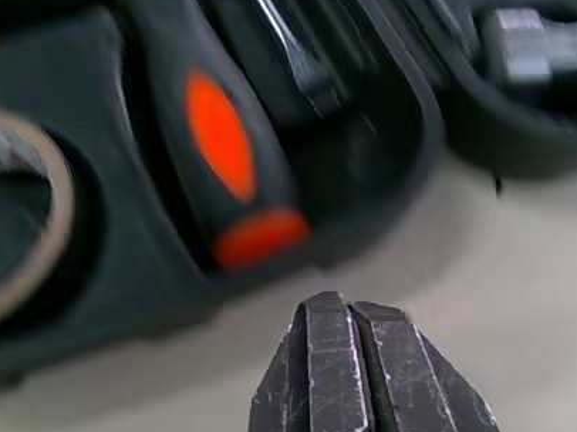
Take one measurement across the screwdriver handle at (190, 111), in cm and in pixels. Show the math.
True size ~ 2.3 cm
Opposite edges: (159, 125), (249, 87)
Apparent size = sqrt((249 - 159)**2 + (125 - 87)**2) = 98 px
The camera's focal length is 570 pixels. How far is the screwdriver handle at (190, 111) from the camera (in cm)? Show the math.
Distance from the camera = focal length * true size / apparent size = 570 * 2.3 / 98 = 13.4 cm
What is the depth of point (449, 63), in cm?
13.3
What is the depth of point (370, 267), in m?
0.139
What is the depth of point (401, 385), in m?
0.071
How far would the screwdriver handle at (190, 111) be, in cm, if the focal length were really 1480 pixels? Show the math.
Distance from the camera = focal length * true size / apparent size = 1480 * 2.3 / 98 = 34.7 cm
